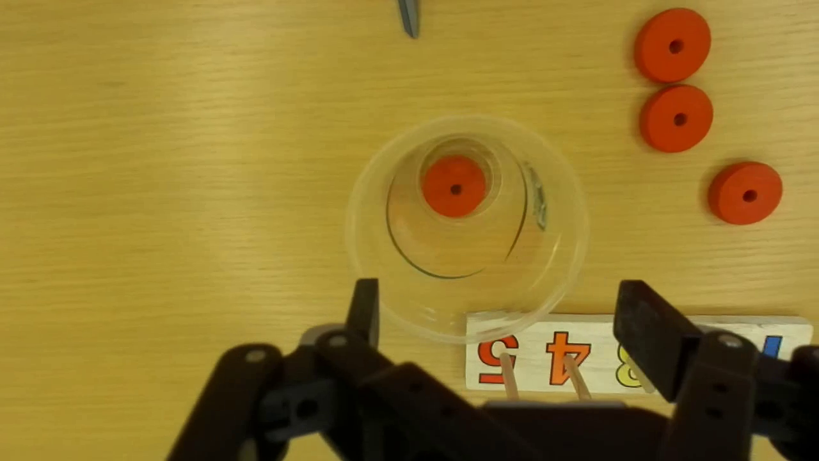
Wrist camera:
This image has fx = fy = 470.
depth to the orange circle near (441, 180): 25.4cm
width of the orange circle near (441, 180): 3.5cm
